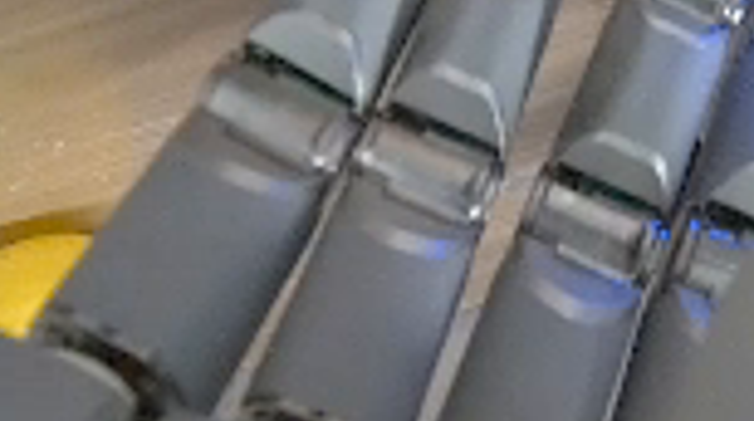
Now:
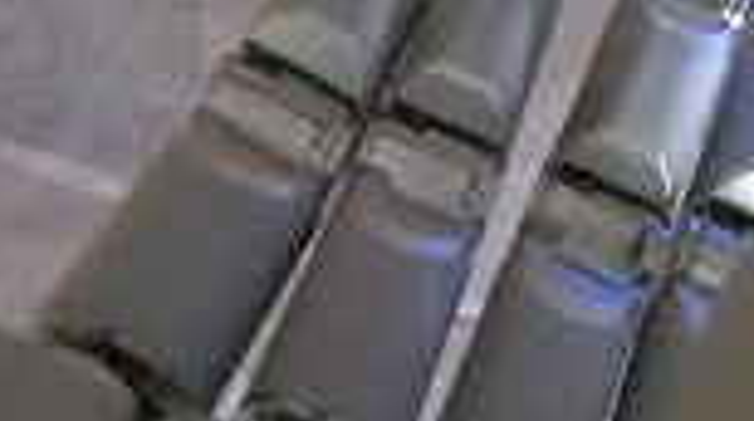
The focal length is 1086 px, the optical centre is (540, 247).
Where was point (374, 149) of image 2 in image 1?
moved
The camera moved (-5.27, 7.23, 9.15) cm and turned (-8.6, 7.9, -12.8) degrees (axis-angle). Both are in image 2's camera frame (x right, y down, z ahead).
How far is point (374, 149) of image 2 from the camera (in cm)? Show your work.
Same point in image 1: it moved, so can't triangulate
Depth: about 10.7 cm
